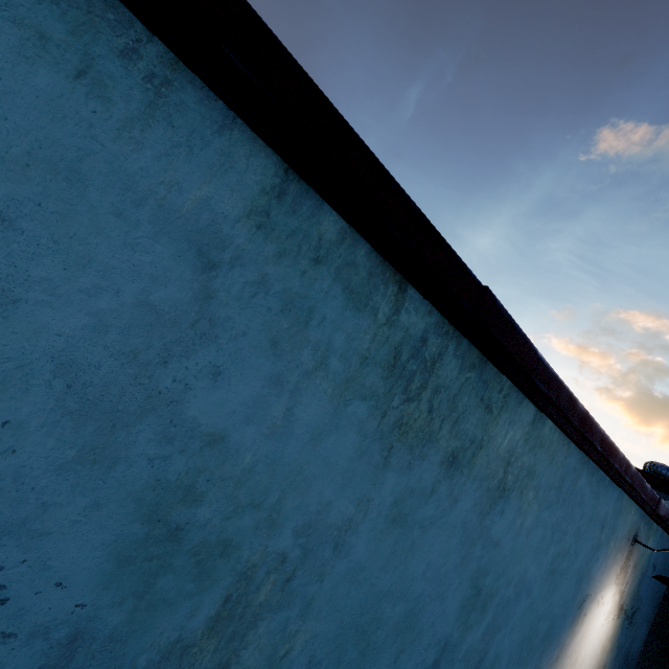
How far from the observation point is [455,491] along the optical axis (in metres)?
2.22

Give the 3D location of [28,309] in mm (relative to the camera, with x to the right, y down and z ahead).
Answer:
(-899, -72, 983)

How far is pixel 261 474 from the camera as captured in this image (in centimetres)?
147

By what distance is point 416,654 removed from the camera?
2320 millimetres

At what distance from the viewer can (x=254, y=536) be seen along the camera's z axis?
1.50 m

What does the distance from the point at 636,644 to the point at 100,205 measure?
9.20 metres

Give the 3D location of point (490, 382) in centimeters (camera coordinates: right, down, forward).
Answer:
(104, 32, 222)

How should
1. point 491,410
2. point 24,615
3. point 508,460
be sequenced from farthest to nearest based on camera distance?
1. point 508,460
2. point 491,410
3. point 24,615

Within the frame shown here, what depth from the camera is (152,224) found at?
1104 millimetres

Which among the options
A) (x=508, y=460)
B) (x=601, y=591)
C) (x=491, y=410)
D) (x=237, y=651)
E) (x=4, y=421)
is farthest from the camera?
(x=601, y=591)

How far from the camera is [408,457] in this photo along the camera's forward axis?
1.93 m

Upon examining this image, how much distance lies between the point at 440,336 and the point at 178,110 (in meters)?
1.56

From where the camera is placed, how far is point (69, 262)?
1013 mm

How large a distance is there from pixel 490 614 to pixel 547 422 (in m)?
1.66

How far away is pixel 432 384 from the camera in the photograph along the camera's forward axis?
1.93 meters

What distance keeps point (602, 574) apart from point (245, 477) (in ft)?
16.6

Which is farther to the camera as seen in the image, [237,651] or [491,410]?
[491,410]

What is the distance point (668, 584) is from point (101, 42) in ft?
22.1

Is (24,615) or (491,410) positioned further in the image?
(491,410)

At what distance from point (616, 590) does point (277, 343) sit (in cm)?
608

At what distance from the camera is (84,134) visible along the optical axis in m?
0.98

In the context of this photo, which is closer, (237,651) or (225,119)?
(225,119)

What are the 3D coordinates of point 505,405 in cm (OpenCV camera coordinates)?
(120, 50, 236)
